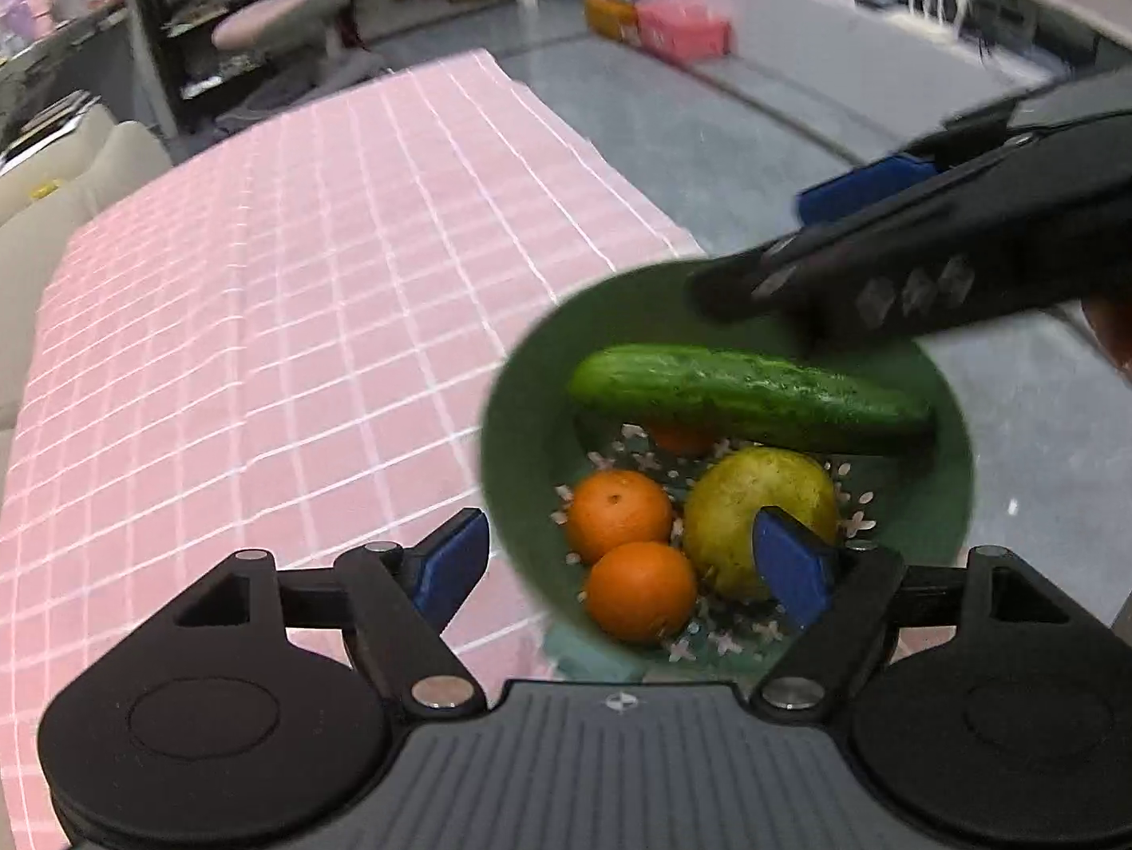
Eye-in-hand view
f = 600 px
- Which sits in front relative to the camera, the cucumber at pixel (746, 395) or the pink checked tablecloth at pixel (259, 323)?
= cucumber
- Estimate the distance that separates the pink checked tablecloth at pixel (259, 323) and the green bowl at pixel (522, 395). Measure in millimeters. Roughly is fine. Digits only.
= 270
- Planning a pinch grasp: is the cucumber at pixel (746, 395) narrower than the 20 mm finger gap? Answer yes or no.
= no
